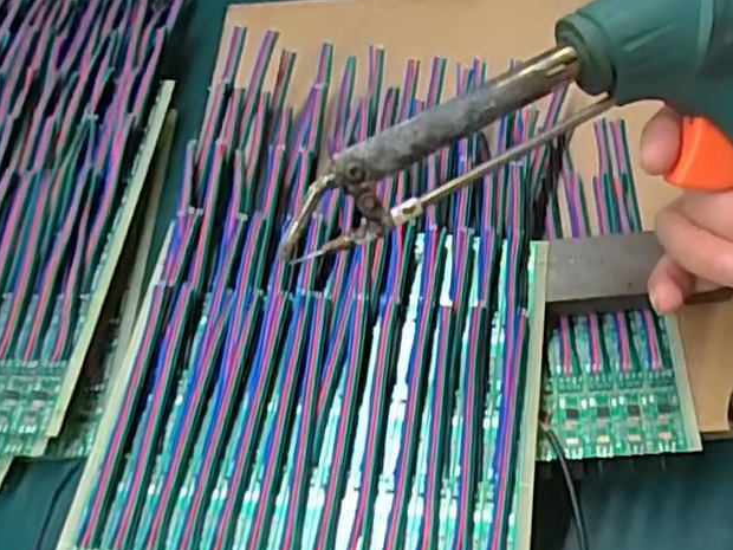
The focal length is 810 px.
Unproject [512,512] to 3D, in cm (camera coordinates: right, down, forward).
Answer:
(5.4, 8.3, 29.9)

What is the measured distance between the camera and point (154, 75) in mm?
464

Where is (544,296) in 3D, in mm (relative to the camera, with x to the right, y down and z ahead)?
(74, 8, 333)

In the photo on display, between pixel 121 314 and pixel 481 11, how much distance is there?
0.25 m

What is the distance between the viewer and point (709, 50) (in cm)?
23.3

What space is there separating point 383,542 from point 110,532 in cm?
9.9

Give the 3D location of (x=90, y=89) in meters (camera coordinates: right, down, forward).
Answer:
(-0.147, -0.104, 0.465)

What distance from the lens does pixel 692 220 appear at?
277 mm

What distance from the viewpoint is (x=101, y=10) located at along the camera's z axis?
19.83 inches

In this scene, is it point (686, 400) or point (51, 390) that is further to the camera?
point (51, 390)

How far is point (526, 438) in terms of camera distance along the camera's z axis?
31.0cm

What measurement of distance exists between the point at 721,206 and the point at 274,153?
0.631 ft

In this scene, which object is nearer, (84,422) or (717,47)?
(717,47)

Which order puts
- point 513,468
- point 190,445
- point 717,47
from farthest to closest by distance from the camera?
point 190,445 > point 513,468 > point 717,47

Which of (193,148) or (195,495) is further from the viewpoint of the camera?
(193,148)

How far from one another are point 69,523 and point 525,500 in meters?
0.17

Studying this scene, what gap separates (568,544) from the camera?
0.33m

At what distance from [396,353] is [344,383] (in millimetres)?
23

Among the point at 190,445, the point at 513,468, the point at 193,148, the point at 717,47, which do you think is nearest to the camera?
the point at 717,47

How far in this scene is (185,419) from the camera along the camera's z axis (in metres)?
0.34

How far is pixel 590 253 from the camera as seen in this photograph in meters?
0.34

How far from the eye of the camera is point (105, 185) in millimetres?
440
